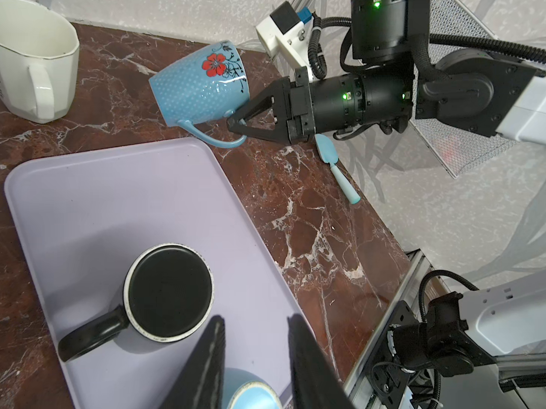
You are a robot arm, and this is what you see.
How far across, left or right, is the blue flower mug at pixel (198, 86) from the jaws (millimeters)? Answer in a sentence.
Centering the tool tip on the blue flower mug at pixel (198, 86) calls for a sideways translation of 61 millimeters to the left.
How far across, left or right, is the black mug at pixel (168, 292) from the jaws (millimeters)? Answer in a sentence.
Centering the tool tip on the black mug at pixel (168, 292) calls for a sideways translation of 76 millimeters to the left.
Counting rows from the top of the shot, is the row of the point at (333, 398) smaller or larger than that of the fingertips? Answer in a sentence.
The row number is larger for the point at (333, 398).
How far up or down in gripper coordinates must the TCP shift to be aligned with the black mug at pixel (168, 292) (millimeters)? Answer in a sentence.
In the gripper's own frame, the vertical correction needed to align with the black mug at pixel (168, 292) is 93 millimeters down.
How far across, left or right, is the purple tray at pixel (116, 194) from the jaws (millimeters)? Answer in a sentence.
Centering the tool tip on the purple tray at pixel (116, 194) calls for a sideways translation of 183 millimeters to the left.
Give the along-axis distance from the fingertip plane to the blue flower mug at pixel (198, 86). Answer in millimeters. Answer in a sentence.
The blue flower mug at pixel (198, 86) lies ahead of the gripper tips, along the gripper axis, by 235 millimeters.
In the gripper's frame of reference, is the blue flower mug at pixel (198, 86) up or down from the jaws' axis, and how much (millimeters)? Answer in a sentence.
The up/down offset of the blue flower mug at pixel (198, 86) from the tool axis, in gripper coordinates, is 54 millimeters up.
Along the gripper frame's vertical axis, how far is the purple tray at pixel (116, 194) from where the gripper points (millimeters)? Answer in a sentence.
The TCP, moving up or down in gripper coordinates to center on the purple tray at pixel (116, 194), needs to go 74 millimeters down.
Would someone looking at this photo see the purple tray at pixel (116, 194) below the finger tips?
No.
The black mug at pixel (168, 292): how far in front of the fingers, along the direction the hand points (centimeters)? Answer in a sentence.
For the fingertips to be even with the black mug at pixel (168, 292), the arm must advance 10.1 centimeters.
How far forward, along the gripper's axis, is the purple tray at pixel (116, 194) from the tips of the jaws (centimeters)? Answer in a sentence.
The axial distance from the jaws to the purple tray at pixel (116, 194) is 23.6 centimeters.
